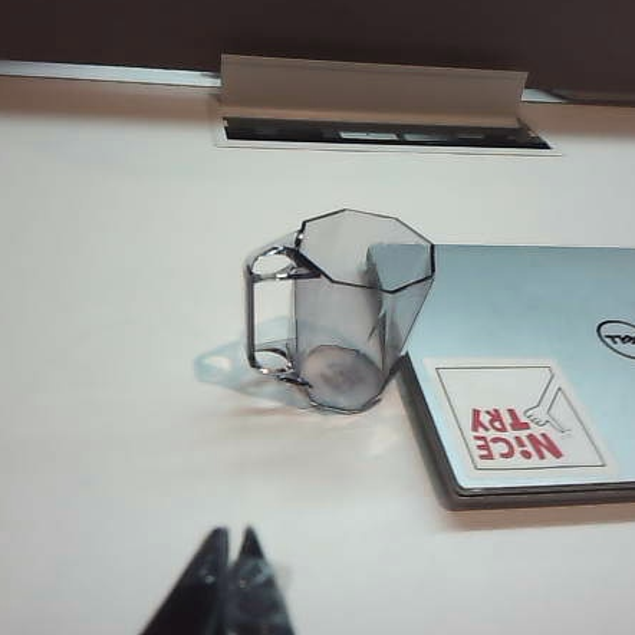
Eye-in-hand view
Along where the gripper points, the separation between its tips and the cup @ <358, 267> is 0.289 meters.
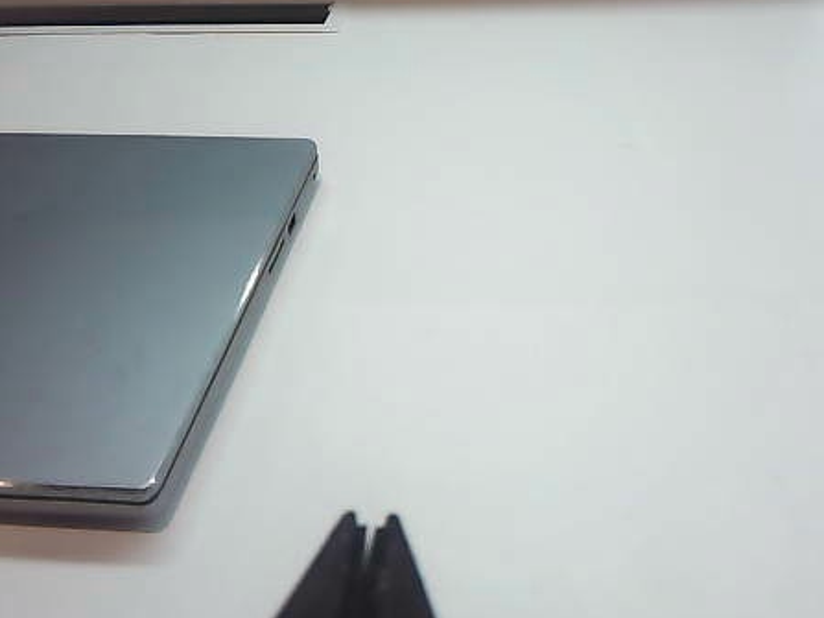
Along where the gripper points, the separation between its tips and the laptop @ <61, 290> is 0.206 meters.
